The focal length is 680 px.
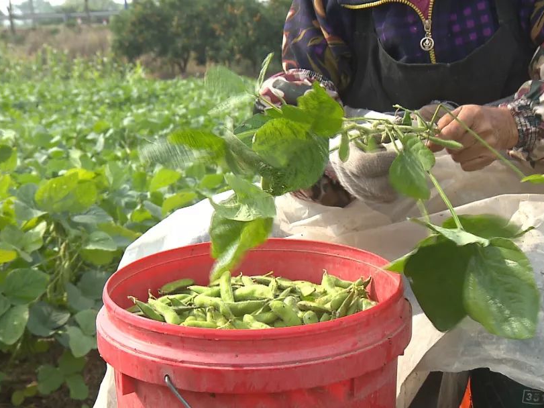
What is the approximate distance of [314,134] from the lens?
2.85ft

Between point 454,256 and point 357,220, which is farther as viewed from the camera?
point 357,220

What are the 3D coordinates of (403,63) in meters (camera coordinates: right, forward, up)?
(0.30, 1.53, 0.32)

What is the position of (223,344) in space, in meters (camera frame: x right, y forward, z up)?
(-0.06, 0.83, -0.17)

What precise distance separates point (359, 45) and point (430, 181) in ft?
1.40

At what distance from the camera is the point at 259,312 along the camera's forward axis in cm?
99

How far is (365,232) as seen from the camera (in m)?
1.42

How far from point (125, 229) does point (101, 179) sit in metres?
0.35

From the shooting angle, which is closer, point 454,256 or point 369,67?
point 454,256

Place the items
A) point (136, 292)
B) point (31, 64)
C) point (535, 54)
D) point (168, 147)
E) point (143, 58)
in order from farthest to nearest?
point (143, 58) → point (31, 64) → point (535, 54) → point (136, 292) → point (168, 147)

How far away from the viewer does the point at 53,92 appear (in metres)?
8.78

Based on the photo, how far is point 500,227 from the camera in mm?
950

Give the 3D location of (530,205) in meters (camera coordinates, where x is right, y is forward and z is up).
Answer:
(0.48, 1.26, 0.00)

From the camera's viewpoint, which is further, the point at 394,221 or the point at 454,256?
the point at 394,221

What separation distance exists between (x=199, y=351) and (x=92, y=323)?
98cm

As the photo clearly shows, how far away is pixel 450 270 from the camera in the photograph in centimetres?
92

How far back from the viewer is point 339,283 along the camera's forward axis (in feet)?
3.63

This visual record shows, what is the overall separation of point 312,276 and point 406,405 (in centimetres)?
34

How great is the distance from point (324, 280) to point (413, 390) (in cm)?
37

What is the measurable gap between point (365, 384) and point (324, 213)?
601mm

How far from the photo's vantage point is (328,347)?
2.77 ft

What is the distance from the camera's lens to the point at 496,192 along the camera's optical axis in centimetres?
142

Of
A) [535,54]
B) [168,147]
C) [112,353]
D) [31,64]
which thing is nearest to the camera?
[168,147]
